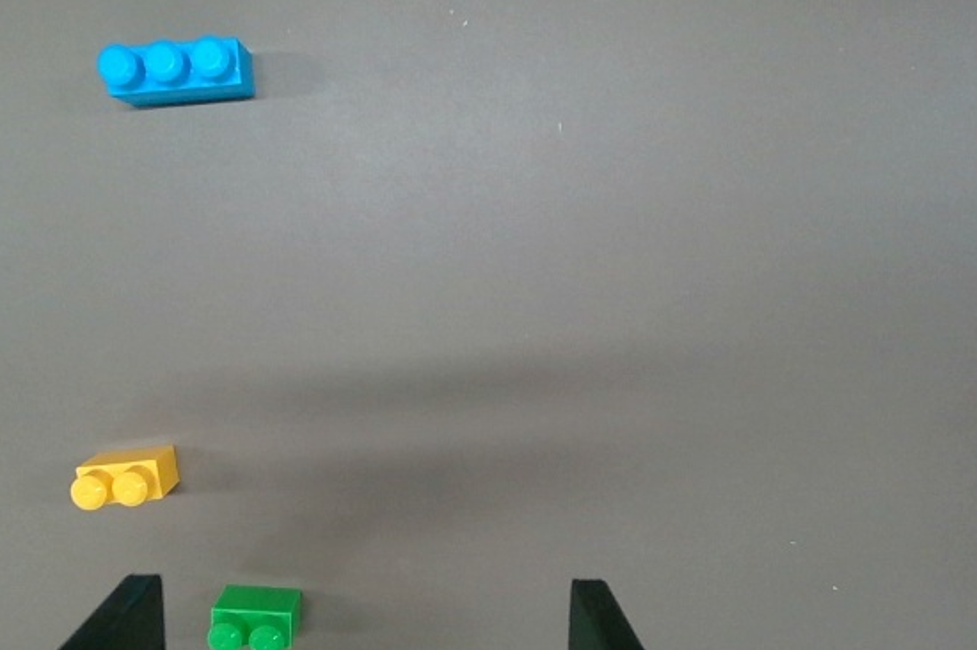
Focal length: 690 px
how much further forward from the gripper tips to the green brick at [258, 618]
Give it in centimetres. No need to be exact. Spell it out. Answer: thirty-five centimetres
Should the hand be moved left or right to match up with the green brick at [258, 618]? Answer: left
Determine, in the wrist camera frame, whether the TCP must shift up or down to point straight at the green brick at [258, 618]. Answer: down
